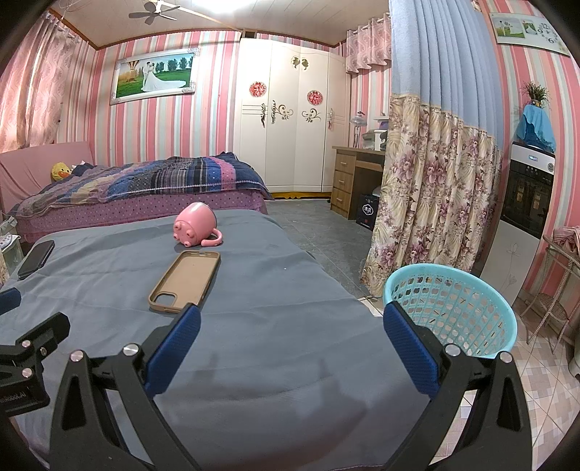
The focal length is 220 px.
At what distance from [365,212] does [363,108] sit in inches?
60.54

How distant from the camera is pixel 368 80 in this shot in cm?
225.8

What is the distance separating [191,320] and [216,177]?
1.264 metres

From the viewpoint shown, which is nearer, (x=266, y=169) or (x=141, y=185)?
(x=141, y=185)

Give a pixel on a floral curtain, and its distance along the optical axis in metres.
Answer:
(427, 203), 0.837 metres

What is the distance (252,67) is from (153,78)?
4.846 ft

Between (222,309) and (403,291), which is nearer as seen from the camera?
(222,309)

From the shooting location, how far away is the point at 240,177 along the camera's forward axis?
1.277m

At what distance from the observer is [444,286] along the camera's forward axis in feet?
1.192

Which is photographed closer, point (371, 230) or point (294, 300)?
point (294, 300)

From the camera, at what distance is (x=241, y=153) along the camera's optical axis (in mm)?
2473

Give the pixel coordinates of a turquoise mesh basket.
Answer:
(451, 308)

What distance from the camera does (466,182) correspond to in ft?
2.856

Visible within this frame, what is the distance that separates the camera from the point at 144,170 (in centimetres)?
137.8

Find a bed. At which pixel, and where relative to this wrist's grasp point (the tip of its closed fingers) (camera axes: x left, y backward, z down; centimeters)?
(145, 195), offset (84.7, -95.7, -28.1)

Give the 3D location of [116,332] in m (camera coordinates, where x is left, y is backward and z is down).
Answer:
(0.208, -0.188, 0.113)

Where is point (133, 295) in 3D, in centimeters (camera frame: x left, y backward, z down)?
(22.6, -25.5, 8.3)

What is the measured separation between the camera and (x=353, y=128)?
8.787 ft

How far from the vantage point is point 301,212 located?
239.6 centimetres

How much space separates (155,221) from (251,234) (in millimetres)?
277
